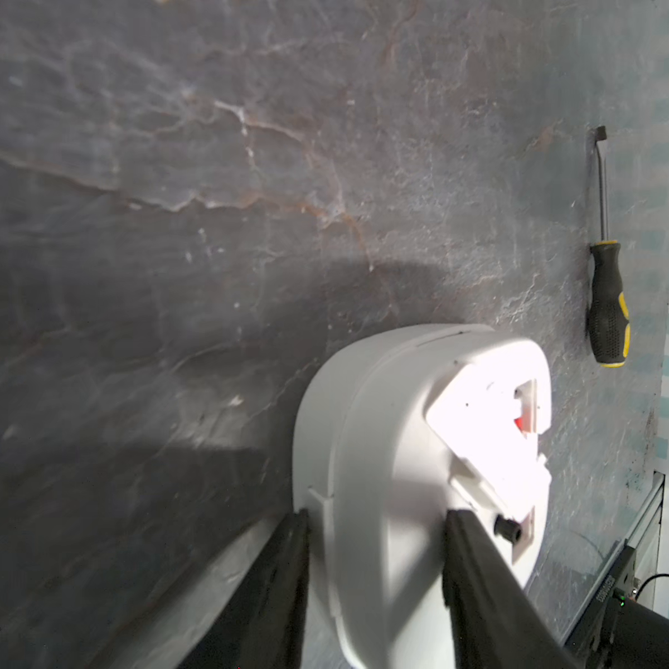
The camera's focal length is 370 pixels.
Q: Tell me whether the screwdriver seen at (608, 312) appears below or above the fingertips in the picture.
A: above
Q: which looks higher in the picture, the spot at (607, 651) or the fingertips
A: the fingertips
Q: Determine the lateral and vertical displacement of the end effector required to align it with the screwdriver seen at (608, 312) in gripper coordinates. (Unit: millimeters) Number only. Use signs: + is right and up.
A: [+166, -22]
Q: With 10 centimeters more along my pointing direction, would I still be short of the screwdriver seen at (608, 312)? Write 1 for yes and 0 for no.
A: 1
